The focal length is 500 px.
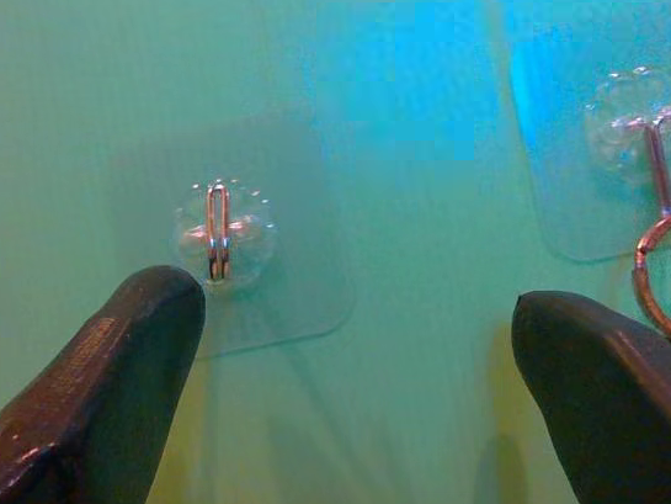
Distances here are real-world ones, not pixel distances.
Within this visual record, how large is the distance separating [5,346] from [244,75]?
93 mm

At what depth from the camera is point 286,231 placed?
0.123 meters

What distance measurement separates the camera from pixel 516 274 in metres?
0.120

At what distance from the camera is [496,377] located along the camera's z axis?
4.72 inches

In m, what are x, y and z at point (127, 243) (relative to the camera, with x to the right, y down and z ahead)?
(-0.053, -0.002, 0.125)

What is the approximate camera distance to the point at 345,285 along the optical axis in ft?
0.401

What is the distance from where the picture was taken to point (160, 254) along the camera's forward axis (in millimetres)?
124

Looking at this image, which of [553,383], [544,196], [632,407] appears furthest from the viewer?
[544,196]

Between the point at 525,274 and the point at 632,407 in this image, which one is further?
the point at 525,274

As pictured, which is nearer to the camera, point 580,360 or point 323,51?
point 580,360

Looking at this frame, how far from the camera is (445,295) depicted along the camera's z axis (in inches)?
4.77

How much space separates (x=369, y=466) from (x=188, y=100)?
0.101 m

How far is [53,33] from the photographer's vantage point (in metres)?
0.128

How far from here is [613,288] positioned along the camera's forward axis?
0.118 meters

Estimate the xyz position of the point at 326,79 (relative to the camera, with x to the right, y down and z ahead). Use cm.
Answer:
(-0.2, -4.3, 12.4)

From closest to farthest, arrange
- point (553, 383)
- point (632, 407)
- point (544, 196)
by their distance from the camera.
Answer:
1. point (632, 407)
2. point (553, 383)
3. point (544, 196)

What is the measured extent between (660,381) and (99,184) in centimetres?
12.4

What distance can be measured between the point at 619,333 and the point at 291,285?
7.1 centimetres

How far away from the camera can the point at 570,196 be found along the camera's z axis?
11.9 centimetres

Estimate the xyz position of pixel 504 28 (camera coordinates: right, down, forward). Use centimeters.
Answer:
(4.0, -5.4, 12.2)

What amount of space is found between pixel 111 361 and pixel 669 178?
123 mm

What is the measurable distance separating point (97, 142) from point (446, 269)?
0.306 feet

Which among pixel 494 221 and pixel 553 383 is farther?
pixel 494 221
